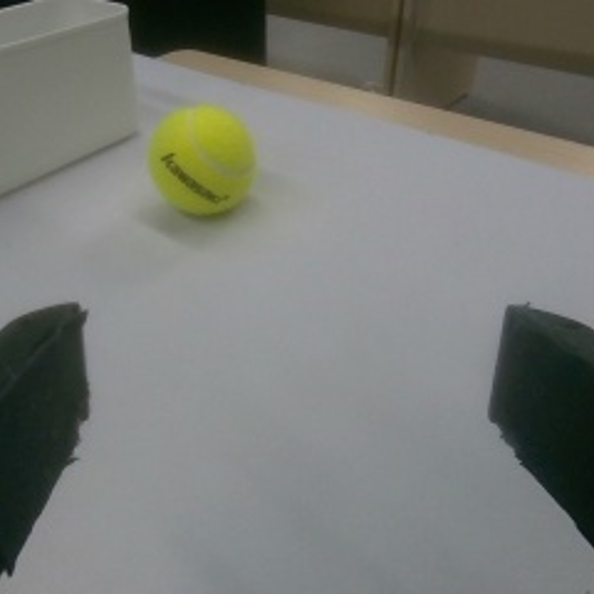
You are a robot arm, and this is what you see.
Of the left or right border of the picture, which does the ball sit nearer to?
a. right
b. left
b
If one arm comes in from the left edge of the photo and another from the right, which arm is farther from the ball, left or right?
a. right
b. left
a
